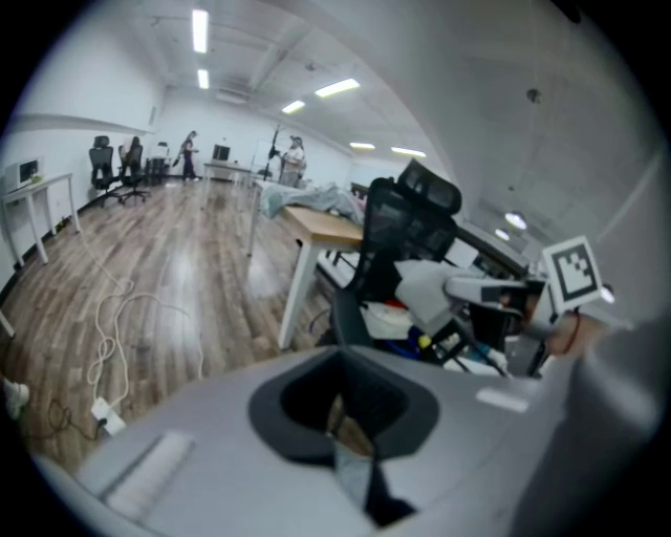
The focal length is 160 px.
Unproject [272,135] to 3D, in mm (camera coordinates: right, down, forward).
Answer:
(-2004, -4215, 3896)

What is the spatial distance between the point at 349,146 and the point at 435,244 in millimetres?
6309

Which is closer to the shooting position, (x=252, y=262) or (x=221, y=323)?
(x=221, y=323)

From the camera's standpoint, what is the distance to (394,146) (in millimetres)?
4167

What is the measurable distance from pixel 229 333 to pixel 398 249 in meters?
1.038

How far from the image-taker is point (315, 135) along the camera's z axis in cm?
442.8

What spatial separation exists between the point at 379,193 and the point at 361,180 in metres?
5.775

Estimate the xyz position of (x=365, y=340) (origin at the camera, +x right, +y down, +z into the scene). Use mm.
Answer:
(68, 164, 339)

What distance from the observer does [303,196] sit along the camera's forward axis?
76.9cm

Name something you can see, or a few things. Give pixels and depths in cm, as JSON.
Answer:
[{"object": "chair", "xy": [404, 227], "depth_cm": 62.6}]

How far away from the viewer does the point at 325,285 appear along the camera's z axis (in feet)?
5.153

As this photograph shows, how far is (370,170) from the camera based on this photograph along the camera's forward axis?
5.281 m

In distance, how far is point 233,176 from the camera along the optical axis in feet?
13.344

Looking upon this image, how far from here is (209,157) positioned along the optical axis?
3.355m

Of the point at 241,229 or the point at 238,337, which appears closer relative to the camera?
the point at 238,337

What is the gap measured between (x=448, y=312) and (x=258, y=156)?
19.193ft

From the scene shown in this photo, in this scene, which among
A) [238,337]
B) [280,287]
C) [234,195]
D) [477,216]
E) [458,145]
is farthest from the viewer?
[477,216]

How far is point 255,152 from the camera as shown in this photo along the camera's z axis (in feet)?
12.971
